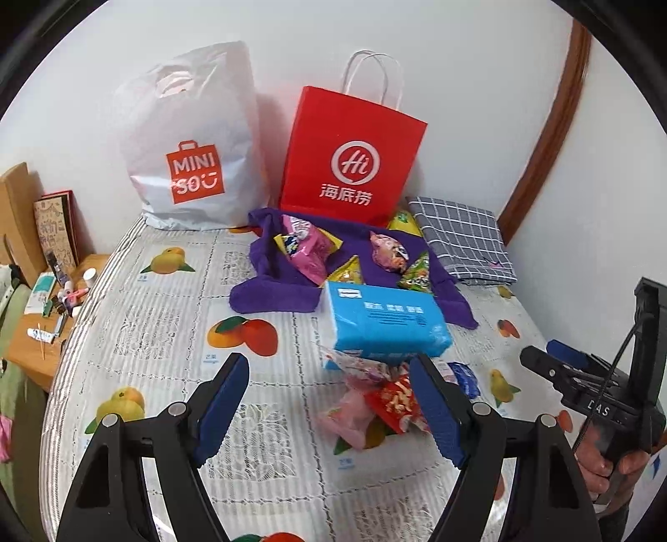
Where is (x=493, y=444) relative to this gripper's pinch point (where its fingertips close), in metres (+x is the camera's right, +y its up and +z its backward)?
(0.048, -0.010, 0.077)

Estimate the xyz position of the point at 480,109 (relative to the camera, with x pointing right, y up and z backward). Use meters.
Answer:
(0.369, 0.440, -0.427)

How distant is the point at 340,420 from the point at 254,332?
5.46 inches

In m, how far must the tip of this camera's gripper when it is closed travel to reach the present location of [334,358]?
0.11

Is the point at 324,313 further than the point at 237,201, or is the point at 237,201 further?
the point at 237,201

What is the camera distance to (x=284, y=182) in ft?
1.38

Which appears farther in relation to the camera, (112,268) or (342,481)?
(112,268)

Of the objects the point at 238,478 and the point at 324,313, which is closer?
the point at 238,478

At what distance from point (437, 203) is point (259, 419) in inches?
23.64

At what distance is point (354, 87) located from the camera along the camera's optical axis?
385mm

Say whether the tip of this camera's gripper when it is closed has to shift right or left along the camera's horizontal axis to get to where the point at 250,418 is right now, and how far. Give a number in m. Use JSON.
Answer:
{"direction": "left", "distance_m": 0.074}

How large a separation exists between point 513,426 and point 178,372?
10.70 inches

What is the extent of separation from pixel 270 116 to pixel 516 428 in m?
0.54

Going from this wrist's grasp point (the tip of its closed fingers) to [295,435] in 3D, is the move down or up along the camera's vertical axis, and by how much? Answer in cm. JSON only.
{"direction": "down", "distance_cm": 10.1}

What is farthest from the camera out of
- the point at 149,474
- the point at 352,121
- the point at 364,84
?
the point at 364,84

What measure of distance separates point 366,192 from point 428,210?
7.83 inches

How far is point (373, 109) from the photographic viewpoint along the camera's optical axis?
34.2 cm

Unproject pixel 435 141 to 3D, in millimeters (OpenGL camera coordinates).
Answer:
(248, 349, -491)

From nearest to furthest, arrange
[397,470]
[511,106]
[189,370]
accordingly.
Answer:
[397,470], [189,370], [511,106]

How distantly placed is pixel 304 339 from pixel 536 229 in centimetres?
76.6

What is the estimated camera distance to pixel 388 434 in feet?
0.75

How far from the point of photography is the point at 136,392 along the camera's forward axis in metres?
0.19

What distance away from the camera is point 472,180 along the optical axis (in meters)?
0.58

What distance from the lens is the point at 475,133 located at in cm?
47.8

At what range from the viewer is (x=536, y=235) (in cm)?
58.6

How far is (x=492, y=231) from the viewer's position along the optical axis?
2.076 feet

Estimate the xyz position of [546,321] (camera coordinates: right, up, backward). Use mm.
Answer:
(643, -94, -554)
